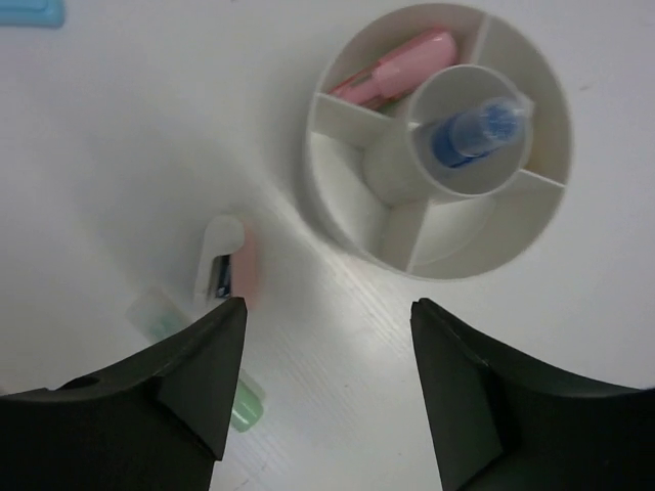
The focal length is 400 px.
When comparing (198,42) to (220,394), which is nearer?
(220,394)

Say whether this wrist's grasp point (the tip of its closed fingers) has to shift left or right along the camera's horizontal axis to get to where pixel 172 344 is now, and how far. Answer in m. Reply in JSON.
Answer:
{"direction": "left", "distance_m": 0.037}

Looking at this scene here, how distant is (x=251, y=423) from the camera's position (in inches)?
11.15

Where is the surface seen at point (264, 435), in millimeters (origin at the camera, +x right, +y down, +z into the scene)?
(-52, 137, 297)

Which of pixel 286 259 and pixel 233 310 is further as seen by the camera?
pixel 286 259

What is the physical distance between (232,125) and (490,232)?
0.636 ft

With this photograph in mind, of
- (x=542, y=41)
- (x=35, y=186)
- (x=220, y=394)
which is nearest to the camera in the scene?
(x=220, y=394)

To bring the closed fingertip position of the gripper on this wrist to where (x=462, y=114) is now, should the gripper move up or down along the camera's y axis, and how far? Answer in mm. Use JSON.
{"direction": "up", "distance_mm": 77}

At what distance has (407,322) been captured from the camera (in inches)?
12.25

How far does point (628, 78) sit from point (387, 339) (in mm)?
295

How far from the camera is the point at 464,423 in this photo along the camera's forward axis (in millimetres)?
93

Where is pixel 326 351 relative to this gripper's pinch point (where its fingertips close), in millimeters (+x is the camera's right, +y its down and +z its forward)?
(-3, 54, 154)

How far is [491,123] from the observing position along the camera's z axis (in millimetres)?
148

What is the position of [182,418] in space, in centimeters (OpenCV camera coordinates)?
(-3.3, 3.6, 8.6)

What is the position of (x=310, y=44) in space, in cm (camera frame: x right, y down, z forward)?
(-1.8, -15.0, 29.2)

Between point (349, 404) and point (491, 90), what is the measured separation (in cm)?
23.5

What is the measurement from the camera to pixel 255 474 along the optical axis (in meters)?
0.297

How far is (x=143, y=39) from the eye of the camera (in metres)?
0.274

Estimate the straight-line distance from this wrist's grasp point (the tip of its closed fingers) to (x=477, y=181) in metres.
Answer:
0.103

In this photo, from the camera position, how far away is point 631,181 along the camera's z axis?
336 millimetres

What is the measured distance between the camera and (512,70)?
0.231 m

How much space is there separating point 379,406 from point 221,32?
0.981 feet

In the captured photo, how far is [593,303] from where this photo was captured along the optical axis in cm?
33.5

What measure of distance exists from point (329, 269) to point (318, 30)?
0.176 m

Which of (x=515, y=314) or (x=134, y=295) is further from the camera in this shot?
(x=515, y=314)

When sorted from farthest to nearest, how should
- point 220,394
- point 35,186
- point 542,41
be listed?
point 542,41 > point 35,186 > point 220,394

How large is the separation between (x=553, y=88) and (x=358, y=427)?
26.3 centimetres
